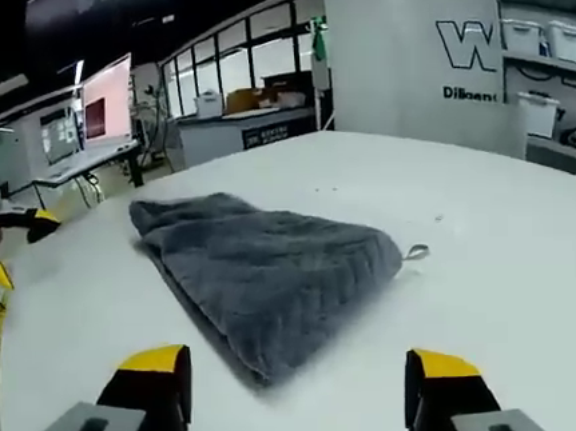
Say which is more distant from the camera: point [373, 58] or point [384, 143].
Point [373, 58]
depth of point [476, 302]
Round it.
0.22 meters
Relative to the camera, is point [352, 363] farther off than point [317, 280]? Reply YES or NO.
NO
